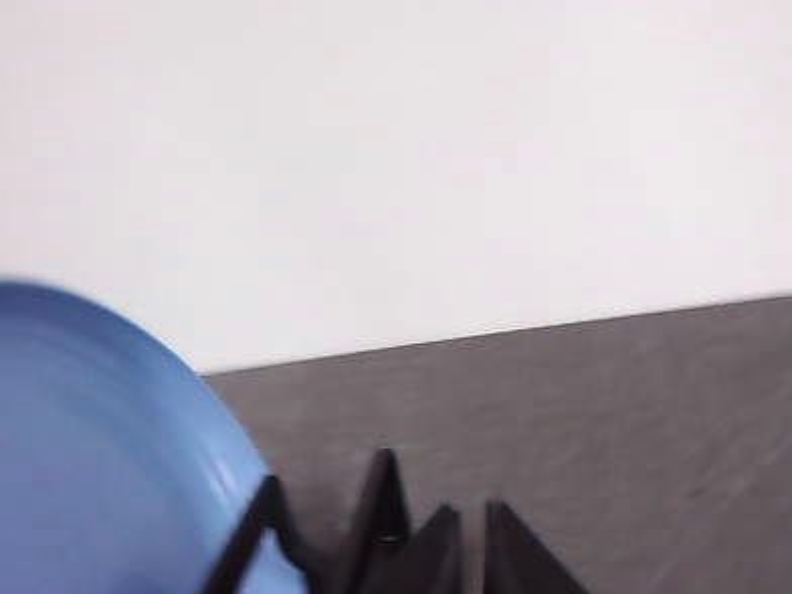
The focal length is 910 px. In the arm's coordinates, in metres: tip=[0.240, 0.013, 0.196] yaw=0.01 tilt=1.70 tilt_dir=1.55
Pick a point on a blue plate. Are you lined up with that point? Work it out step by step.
Blue plate: pixel (61, 512)
Where the gripper would land if it went straight down: below the picture
Gap right in the picture ~ -0.180 m
Gap up in the picture ~ 0.221 m
Picture right, in the arm's axes = (cos(yaw), sin(yaw)) = (cos(0.01), sin(0.01)) = (1.000, 0.010)
Picture up, in the arm's axes = (-sin(yaw), cos(yaw)) = (-0.010, 1.000)
Move = gap right * picture right + gap up * picture up = -0.180 * (1.000, 0.010) + 0.221 * (-0.010, 1.000) = (-0.182, 0.219) m
Target = tip + move = (0.240, 0.013) + (-0.182, 0.219) = (0.058, 0.232) m
Length of the move = sqrt((-0.182)**2 + 0.219**2) = 0.285 m
Lined up (within 0.02 m)? 0.285 >= 0.02, so no
